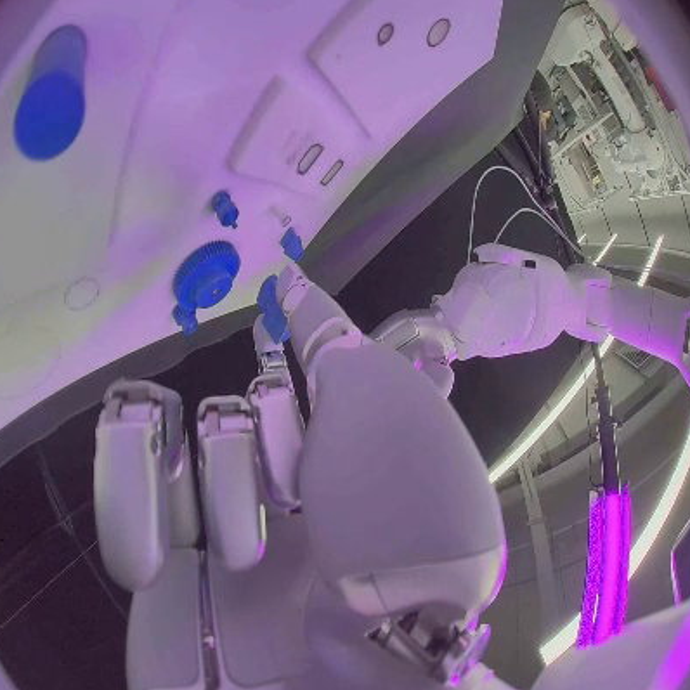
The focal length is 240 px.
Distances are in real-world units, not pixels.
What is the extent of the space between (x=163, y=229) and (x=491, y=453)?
1366 millimetres

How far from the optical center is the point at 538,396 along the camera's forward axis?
3.343 ft

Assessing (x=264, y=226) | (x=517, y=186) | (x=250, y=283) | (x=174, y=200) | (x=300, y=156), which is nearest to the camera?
(x=174, y=200)

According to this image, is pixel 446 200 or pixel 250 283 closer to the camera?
pixel 250 283

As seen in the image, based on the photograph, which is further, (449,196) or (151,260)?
(449,196)

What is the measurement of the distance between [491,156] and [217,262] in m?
0.734

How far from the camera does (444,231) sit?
63.3 cm

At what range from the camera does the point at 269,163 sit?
13.3cm

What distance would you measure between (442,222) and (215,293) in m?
0.644

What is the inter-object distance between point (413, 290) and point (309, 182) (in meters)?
0.582

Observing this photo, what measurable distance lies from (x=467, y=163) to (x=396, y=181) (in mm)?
298

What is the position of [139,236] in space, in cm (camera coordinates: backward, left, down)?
(-9.9, 11.7, -5.4)

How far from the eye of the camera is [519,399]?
999mm

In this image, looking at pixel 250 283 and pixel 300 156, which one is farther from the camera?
pixel 250 283

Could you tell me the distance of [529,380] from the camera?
0.984 meters

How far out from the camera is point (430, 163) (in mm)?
341

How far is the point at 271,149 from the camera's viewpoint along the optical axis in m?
0.124

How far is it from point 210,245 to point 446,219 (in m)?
0.650

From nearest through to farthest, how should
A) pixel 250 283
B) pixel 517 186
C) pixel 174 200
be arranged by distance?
pixel 174 200 → pixel 250 283 → pixel 517 186

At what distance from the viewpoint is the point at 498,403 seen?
3.221ft

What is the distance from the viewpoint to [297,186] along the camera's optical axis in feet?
0.568

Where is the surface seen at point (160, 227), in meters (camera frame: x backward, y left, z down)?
(-0.109, 0.110, -0.060)

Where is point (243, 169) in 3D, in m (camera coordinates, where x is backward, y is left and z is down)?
(-0.121, 0.060, -0.087)
